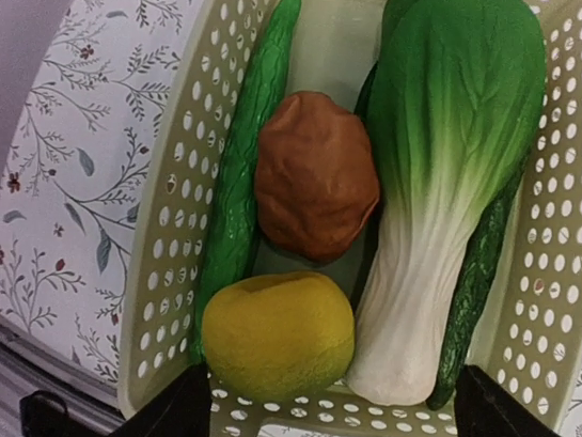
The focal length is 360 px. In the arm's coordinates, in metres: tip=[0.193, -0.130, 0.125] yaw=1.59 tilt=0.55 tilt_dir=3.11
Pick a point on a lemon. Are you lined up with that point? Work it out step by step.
Lemon: pixel (277, 330)
Where the gripper would land: (329, 339)
Offset right in the image: about -0.022 m
Offset up in the image: about 0.004 m
Image right, in the arm's axes = (cos(yaw), sin(yaw)) = (cos(1.59), sin(1.59)) = (-0.019, 1.000)
Image up, in the arm's axes = (-sin(yaw), cos(yaw)) = (-1.000, -0.019)
Move = offset right * image right + offset up * image up = -0.022 * (-0.019, 1.000) + 0.004 * (-1.000, -0.019) = (-0.004, -0.022) m
New position = tip + move = (0.193, -0.130) + (-0.004, -0.022) = (0.189, -0.152) m
Length of the move = sqrt((-0.004)^2 + (-0.022)^2) = 0.022 m
Lined up (within 0.02 m)? 0.022 >= 0.02, so no
